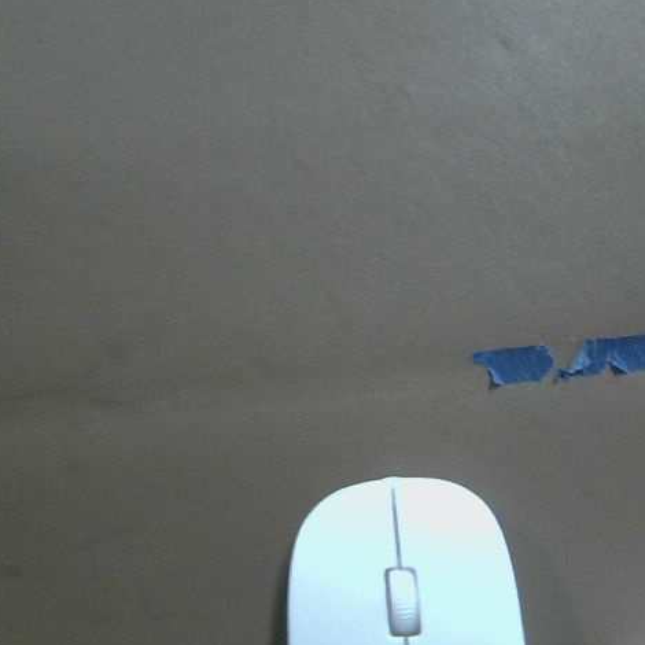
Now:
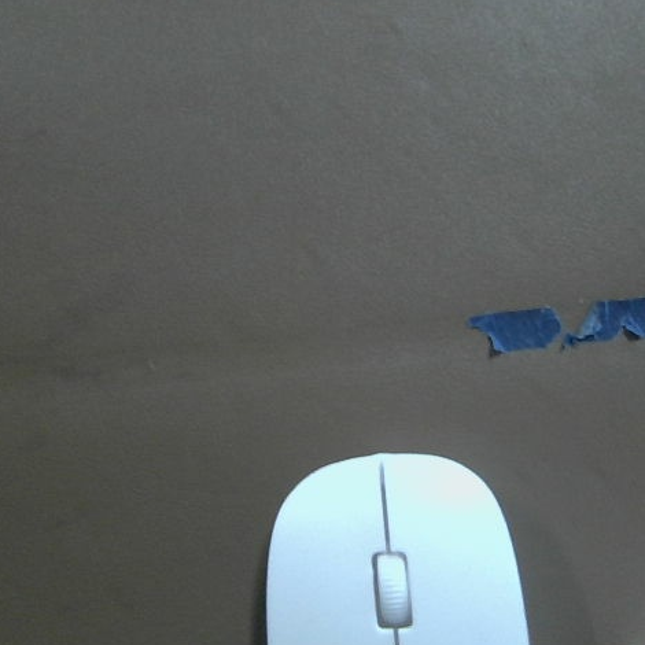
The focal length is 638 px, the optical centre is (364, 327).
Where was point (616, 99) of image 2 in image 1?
[603, 159]
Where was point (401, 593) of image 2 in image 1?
[411, 605]
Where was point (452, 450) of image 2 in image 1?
[455, 474]
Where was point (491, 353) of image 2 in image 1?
[491, 386]
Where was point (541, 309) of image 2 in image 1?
[536, 346]
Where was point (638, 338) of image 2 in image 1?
[623, 372]
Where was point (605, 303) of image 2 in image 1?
[593, 341]
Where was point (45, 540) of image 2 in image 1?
[82, 556]
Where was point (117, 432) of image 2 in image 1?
[150, 457]
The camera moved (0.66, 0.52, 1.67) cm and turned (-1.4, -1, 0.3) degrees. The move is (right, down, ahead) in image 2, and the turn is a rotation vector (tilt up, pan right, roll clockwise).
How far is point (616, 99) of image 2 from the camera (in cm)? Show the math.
Same point in image 1: (603, 159)
Lens distortion: small
Corrected for the turn = (603, 159) rotated by (1.4, 1, -0.3) degrees = (617, 140)
Disparity in y = 140 - 99 = 41 px
Pixels from centre = 140 - 327 = -187 px
Depth = (focal length * move down - pixels from centre * move ahead) / disparity = (638 * 0.52 - (-187) * 1.67) / 41 = (331.76 - (-312.29)) / 41 = 644.05 / 41 = 15.7 cm
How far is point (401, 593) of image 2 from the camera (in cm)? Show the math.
Same point in image 1: (411, 605)
Lens distortion: small
Corrected for the turn = (411, 605) rotated by (1.4, 1, -0.3) degrees = (423, 587)
Disparity in x = 423 - 401 = 22 px
Pixels from centre = 423 - 364 = 59 px
Depth = (focal length * move right - pixels from centre * move ahead) / disparity = (638 * 0.66 - 59 * 1.67) / 22 = (421.08 - 98.53) / 22 = 322.55 / 22 = 14.7 cm
